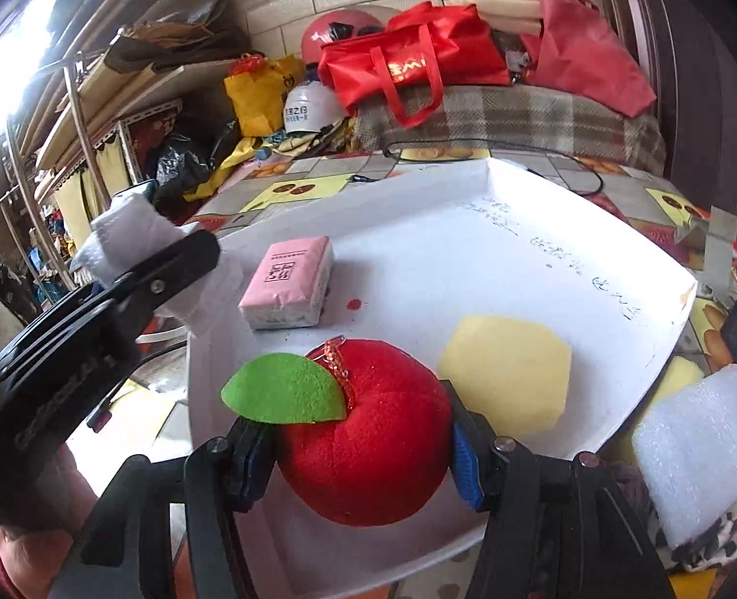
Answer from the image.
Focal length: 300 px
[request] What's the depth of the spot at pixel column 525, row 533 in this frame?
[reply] About 0.042 m
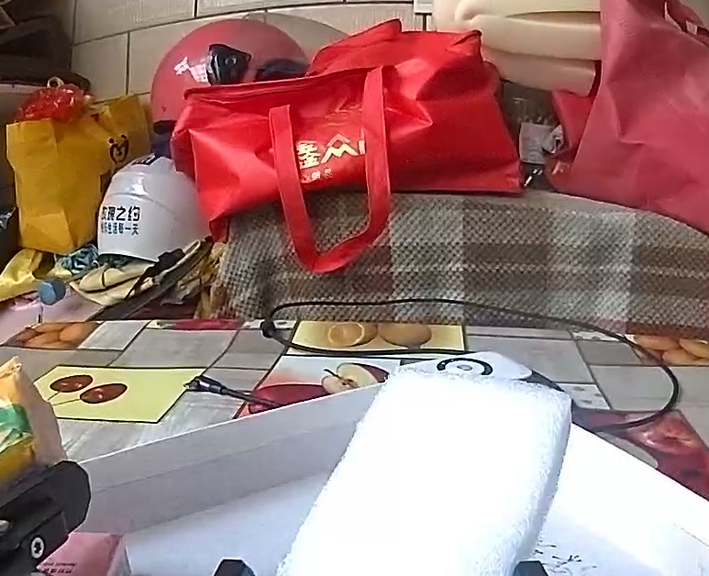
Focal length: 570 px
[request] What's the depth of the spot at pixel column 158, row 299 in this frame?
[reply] About 0.739 m
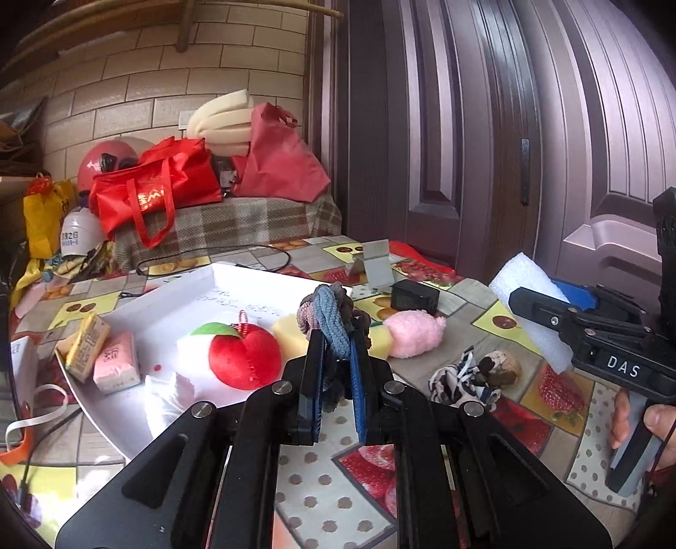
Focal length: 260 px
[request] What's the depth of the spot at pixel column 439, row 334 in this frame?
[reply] About 0.262 m
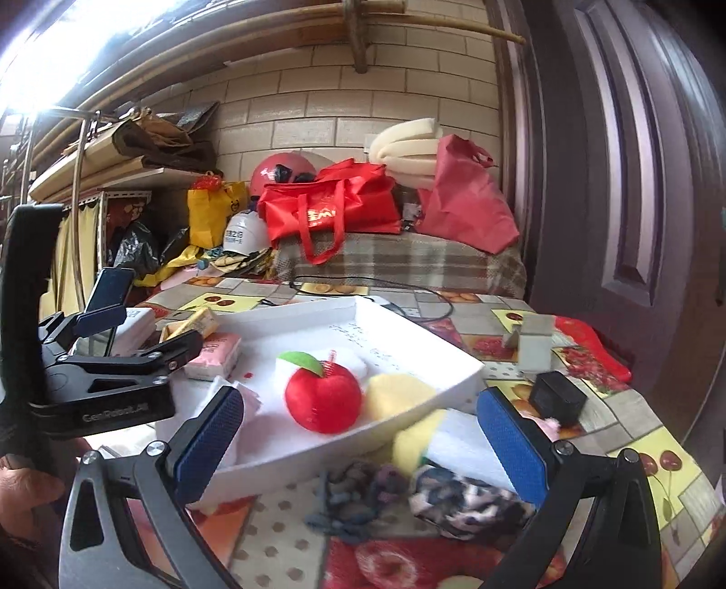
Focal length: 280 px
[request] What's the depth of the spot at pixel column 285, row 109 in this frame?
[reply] About 0.937 m
